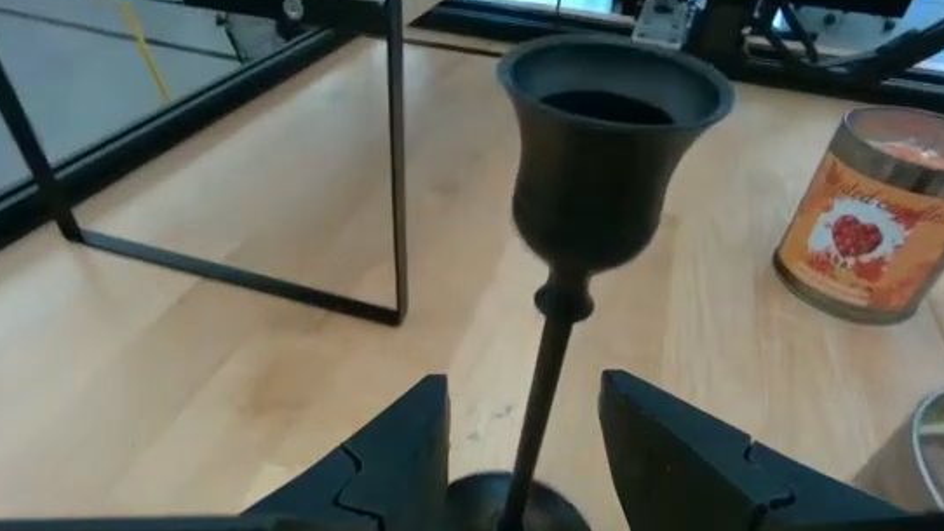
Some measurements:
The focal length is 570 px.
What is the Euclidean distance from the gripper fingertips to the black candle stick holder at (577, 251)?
33 mm
